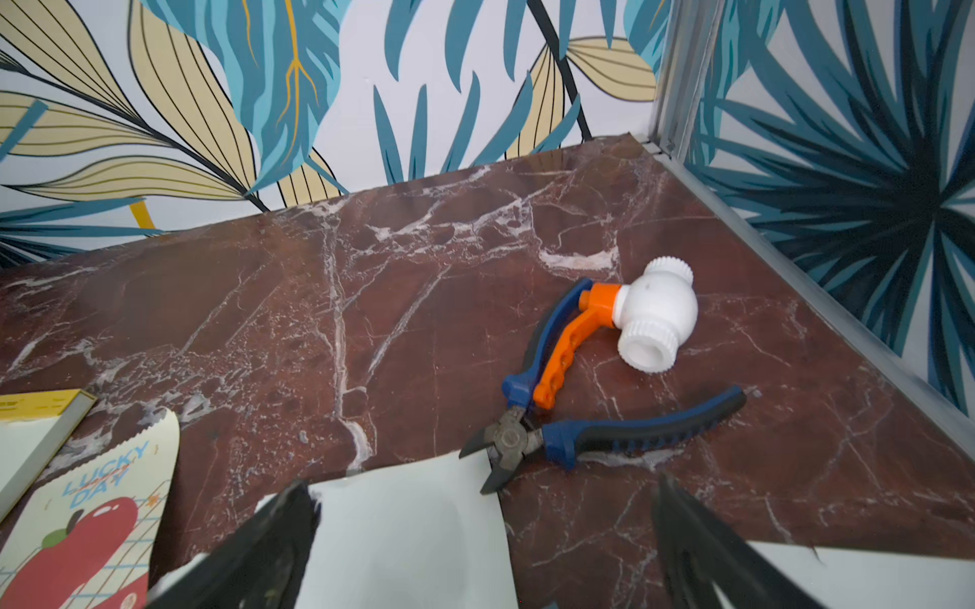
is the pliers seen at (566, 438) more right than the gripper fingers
yep
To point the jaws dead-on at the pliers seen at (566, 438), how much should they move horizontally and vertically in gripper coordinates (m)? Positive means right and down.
(0.043, 0.049)
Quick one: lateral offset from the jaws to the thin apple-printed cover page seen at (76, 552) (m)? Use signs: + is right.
-0.222
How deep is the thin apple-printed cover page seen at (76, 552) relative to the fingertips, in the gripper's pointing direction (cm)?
4.6
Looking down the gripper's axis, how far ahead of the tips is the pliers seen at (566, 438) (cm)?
6.4
